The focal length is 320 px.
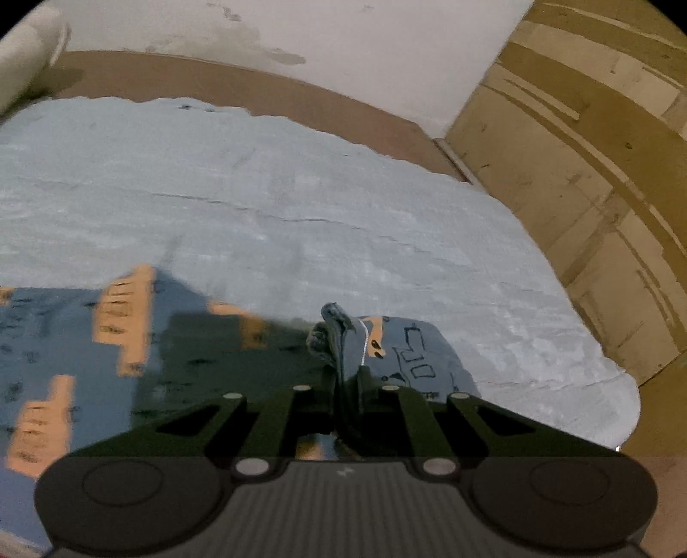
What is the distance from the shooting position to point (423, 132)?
47.49 inches

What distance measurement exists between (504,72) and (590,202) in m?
0.766

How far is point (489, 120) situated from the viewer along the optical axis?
107.2 cm

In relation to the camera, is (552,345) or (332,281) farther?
(552,345)

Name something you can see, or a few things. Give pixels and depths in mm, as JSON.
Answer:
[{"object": "light blue sheet", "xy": [300, 193], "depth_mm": 398}, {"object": "brown strip", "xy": [257, 86], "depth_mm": 837}, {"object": "tan wooden panel", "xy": [579, 150], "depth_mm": 695}]

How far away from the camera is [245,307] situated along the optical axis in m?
0.255

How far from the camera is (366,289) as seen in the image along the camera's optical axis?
1.086 ft

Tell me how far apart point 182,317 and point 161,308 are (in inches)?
0.72

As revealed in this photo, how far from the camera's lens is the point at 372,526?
45 mm

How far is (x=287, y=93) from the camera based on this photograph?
0.880m

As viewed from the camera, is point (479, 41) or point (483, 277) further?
point (479, 41)

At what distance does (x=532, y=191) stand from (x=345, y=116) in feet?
2.167

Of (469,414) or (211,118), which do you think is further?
(211,118)

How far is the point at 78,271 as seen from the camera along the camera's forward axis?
0.653 feet

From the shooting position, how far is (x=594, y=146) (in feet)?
2.108

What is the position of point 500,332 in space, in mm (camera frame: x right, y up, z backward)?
(204, -47, -389)

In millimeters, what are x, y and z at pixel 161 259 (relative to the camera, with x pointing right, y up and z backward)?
(-166, 34, -250)

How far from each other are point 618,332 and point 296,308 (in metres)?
0.766
